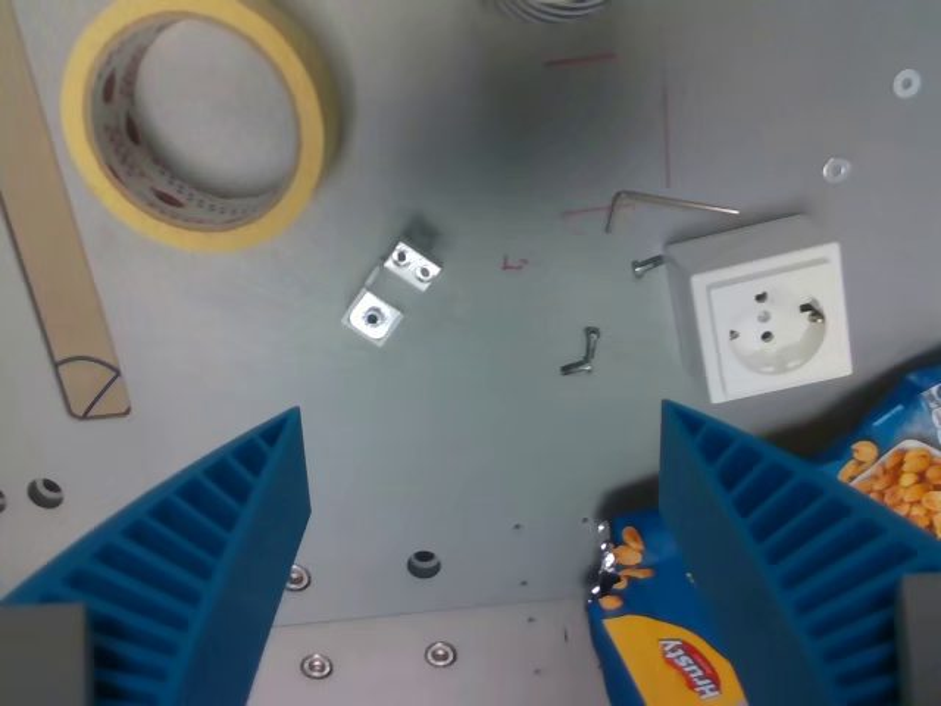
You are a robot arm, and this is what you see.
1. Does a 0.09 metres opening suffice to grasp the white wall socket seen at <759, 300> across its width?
yes
